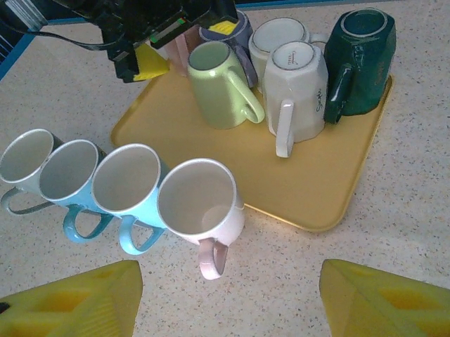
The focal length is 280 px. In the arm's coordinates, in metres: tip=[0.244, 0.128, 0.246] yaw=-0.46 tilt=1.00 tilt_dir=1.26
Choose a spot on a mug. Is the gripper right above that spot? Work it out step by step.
Mug: at (200, 205)
Going straight down, the gripper lands at: (281, 311)
Offset right in the image ~ -0.088 m
Offset up in the image ~ 0.123 m
Image right, in the arm's axes = (cos(yaw), sin(yaw)) = (cos(-0.46), sin(-0.46)) = (0.896, -0.444)
Image up, in the arm's axes = (-sin(yaw), cos(yaw)) = (0.444, 0.896)
Move = offset right * image right + offset up * image up = -0.088 * (0.896, -0.444) + 0.123 * (0.444, 0.896) = (-0.024, 0.149) m
New position = tip + move = (0.244, 0.128) + (-0.024, 0.149) = (0.220, 0.277) m
Length of the move = sqrt((-0.024)**2 + 0.149**2) = 0.151 m
Lined up (within 0.02 m)? 0.151 >= 0.02, so no
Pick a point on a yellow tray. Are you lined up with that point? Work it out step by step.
Yellow tray: at (304, 189)
Going straight down, the gripper lands at: (281, 311)
Offset right in the image ~ 0.042 m
Offset up in the image ~ 0.136 m
Image right, in the arm's axes = (cos(yaw), sin(yaw)) = (cos(-0.46), sin(-0.46)) = (0.896, -0.444)
Image up, in the arm's axes = (-sin(yaw), cos(yaw)) = (0.444, 0.896)
Move = offset right * image right + offset up * image up = 0.042 * (0.896, -0.444) + 0.136 * (0.444, 0.896) = (0.098, 0.103) m
New position = tip + move = (0.244, 0.128) + (0.098, 0.103) = (0.342, 0.231) m
Length of the move = sqrt(0.098**2 + 0.103**2) = 0.142 m
Lined up (within 0.02 m)? 0.142 >= 0.02, so no
